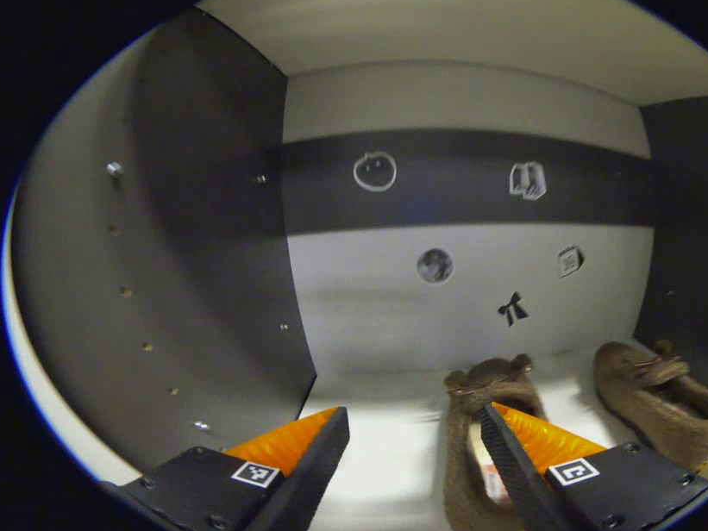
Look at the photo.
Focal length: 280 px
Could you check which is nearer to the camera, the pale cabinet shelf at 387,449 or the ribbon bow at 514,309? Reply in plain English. In the depth comparison of the pale cabinet shelf at 387,449 and the ribbon bow at 514,309, the closer one is the pale cabinet shelf.
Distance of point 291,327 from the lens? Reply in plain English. The range from the camera to point 291,327 is 29.9 centimetres.
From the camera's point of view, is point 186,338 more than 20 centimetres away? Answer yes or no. no
